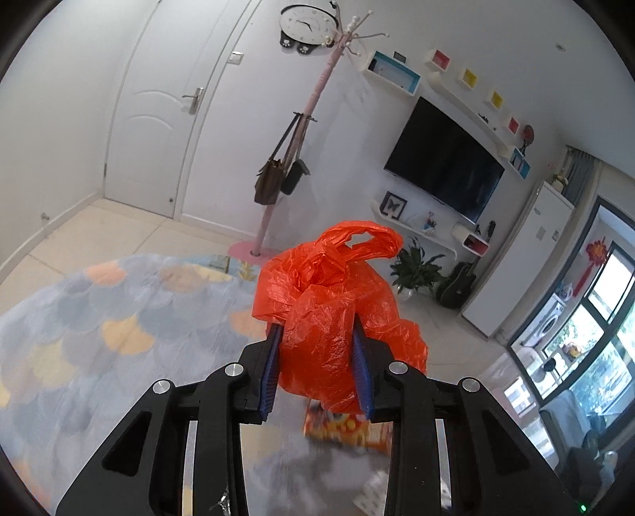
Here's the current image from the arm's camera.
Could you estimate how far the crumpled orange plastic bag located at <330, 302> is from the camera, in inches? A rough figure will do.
4 inches

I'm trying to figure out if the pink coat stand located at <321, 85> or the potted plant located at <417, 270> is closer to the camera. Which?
the pink coat stand

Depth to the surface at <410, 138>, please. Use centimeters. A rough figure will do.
145 centimeters

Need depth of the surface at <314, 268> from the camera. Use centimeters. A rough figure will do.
13 centimeters

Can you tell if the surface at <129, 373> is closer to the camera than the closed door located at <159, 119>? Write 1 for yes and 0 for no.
1

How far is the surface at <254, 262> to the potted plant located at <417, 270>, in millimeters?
1176 millimeters

